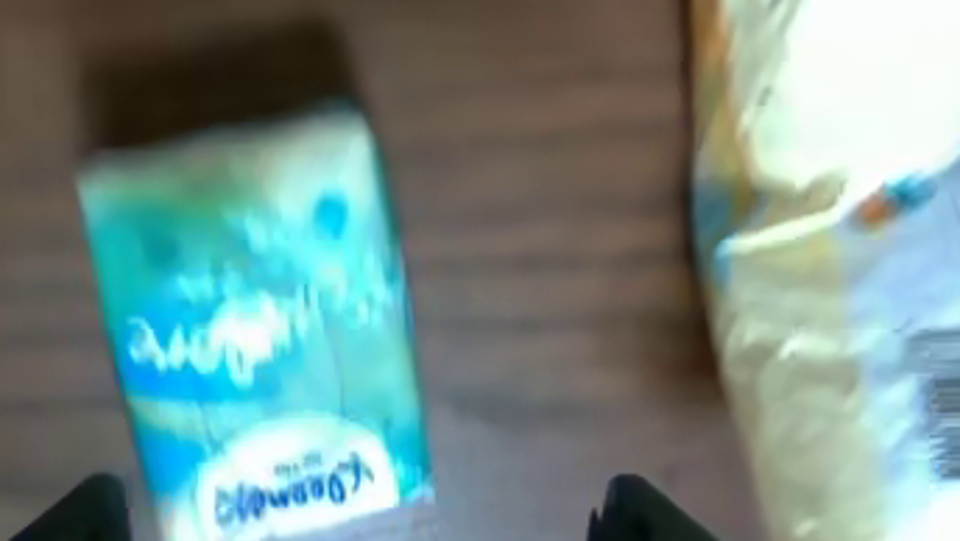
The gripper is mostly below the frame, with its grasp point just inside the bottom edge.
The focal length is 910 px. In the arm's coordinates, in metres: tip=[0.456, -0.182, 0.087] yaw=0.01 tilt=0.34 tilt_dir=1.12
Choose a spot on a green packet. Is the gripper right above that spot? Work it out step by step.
Green packet: at (241, 216)
Spot straight below the gripper: (300, 367)
Offset right in the picture: about -0.009 m
Offset up in the picture: about 0.025 m
Picture right, in the arm's axes = (cos(yaw), sin(yaw)) = (cos(0.01), sin(0.01)) = (1.000, 0.010)
Picture up, in the arm's axes = (-sin(yaw), cos(yaw)) = (-0.010, 1.000)
Move = offset right * picture right + offset up * picture up = -0.009 * (1.000, 0.010) + 0.025 * (-0.010, 1.000) = (-0.009, 0.025) m
New position = tip + move = (0.456, -0.182) + (-0.009, 0.025) = (0.447, -0.157) m
Length of the move = sqrt((-0.009)^2 + 0.025^2) = 0.027 m
Lined up (within 0.02 m)? 0.027 >= 0.02, so no
